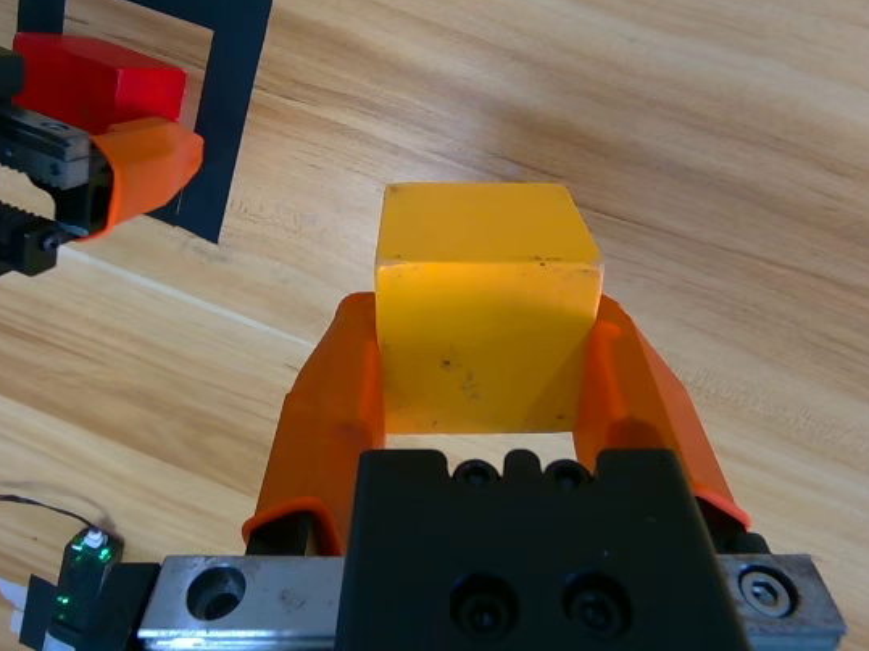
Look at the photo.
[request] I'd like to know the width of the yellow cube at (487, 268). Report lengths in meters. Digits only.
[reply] 0.043
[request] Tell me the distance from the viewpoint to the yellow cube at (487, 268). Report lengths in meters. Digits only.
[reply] 0.119
